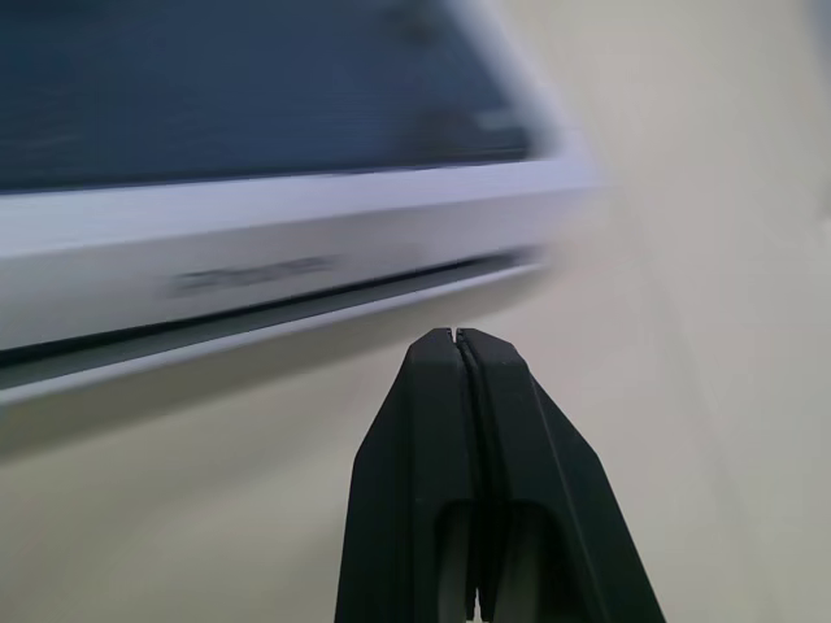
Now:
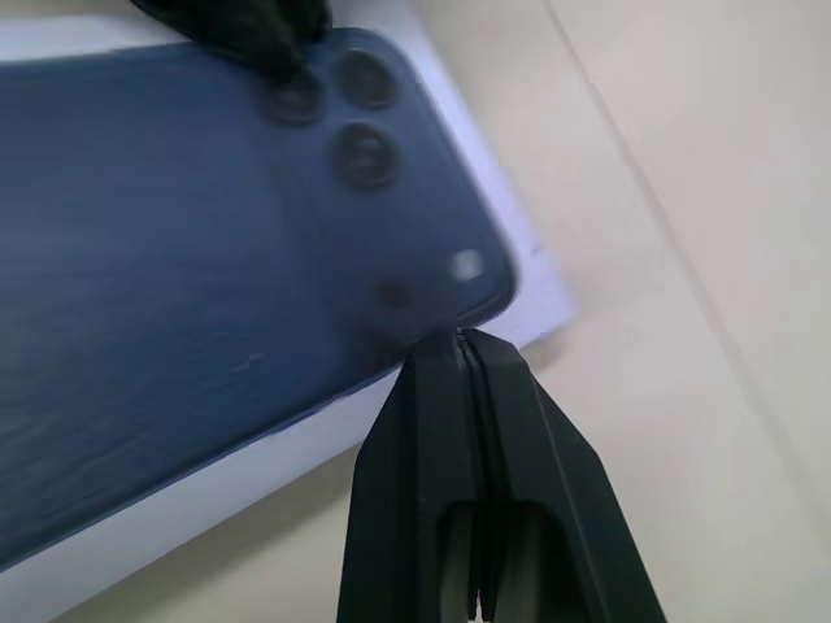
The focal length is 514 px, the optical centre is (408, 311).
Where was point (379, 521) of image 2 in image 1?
on the gripper
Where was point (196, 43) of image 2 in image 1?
out of view
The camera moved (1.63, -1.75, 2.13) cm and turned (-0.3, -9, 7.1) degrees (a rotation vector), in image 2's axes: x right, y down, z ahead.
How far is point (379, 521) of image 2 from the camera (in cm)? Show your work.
In image 1: it moves with the camera, so can't triangulate
Estimated depth ≈ 5.8 cm
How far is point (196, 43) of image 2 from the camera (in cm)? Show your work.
In image 1: out of view, so can't triangulate
Estimated depth ≈ 10.8 cm
